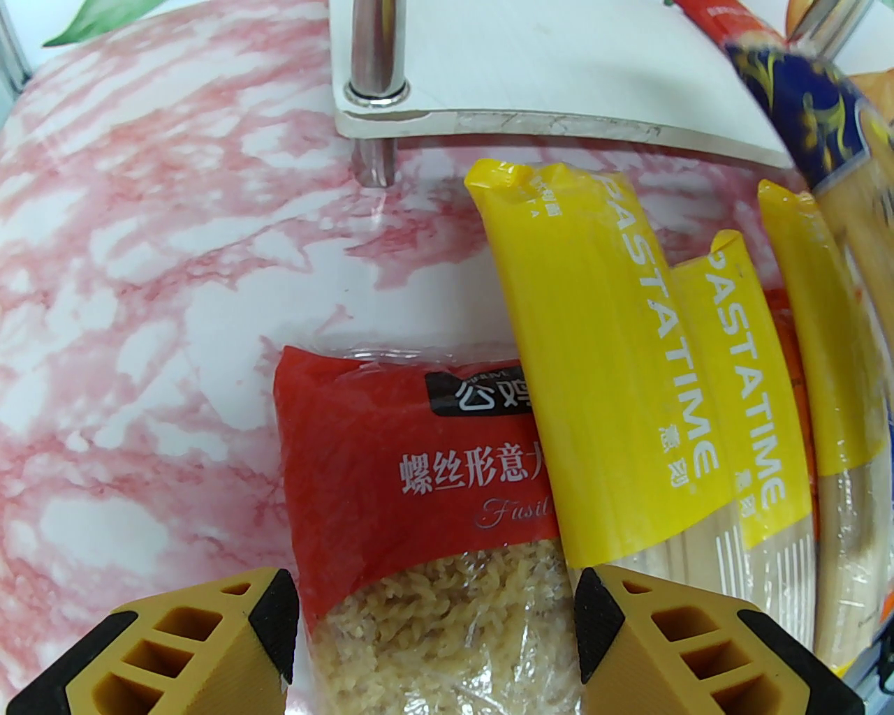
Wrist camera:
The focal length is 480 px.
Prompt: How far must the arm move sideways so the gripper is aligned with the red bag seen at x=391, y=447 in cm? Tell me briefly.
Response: 0.6 cm to the left, approximately.

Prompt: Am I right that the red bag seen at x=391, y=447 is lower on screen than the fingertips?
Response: No.

